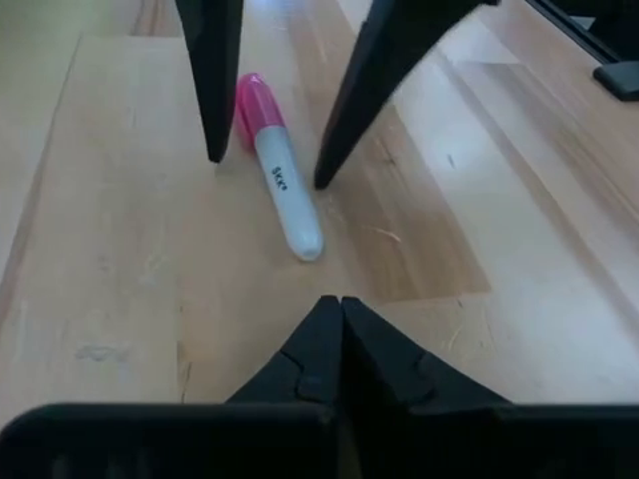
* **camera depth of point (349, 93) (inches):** 5
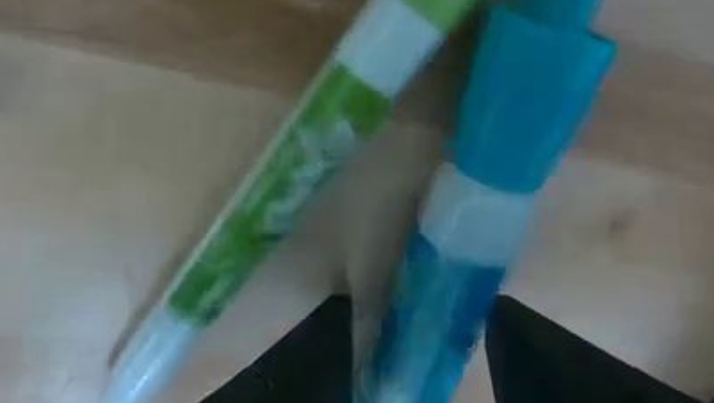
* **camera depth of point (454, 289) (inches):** 4
